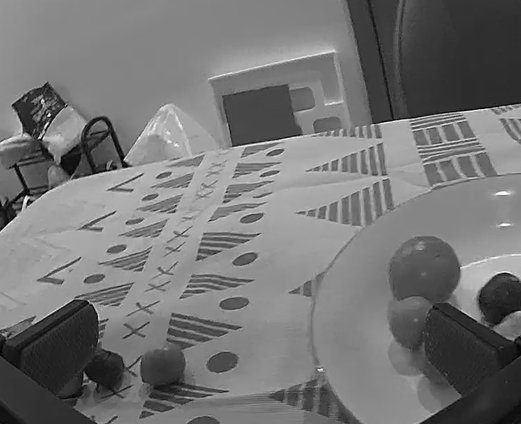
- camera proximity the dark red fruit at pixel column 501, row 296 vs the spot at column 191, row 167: dark red fruit at pixel column 501, row 296
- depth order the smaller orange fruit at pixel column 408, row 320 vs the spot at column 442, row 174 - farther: spot at column 442, row 174
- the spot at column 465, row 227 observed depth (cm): 28.8
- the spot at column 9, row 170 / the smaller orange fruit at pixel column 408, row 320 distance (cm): 227.7
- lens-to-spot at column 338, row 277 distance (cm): 26.6
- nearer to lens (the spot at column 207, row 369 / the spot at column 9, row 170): spot at column 207, row 369
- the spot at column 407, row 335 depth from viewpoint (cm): 23.8
